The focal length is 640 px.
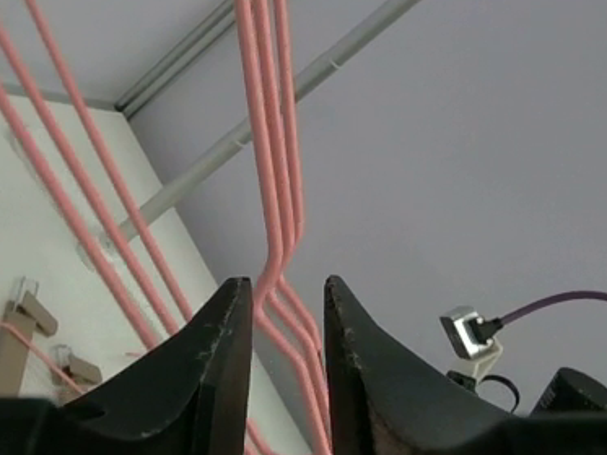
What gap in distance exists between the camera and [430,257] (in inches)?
35.51

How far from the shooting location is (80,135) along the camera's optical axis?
90.8cm

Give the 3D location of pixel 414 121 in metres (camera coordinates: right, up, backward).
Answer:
(0.155, 0.150, -0.898)

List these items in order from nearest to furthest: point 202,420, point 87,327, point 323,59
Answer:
point 202,420 → point 323,59 → point 87,327

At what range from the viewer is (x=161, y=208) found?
2.423 feet

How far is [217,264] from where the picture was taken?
1.032m

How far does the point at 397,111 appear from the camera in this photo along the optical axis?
90.6 centimetres

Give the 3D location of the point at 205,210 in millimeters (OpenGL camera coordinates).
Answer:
(-161, 29, -1041)

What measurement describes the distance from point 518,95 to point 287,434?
0.563m

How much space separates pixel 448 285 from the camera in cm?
89.5

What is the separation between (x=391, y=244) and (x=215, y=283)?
0.905 ft

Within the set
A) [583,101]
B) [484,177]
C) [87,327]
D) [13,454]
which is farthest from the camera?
[484,177]

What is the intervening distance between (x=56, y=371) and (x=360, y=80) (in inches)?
22.46

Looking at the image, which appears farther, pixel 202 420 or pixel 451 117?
pixel 451 117

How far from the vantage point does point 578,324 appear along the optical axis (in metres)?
0.831

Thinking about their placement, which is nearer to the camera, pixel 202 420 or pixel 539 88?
pixel 202 420

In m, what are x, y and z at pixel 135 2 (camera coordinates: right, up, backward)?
(-0.233, 0.313, -0.863)

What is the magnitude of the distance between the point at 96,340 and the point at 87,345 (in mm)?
16

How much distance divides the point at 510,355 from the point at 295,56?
53.0 cm

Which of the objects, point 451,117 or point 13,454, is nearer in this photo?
point 13,454

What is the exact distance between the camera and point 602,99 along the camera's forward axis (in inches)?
31.56

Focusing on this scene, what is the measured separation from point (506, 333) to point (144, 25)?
0.675m

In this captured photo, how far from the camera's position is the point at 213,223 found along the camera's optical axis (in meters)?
1.036
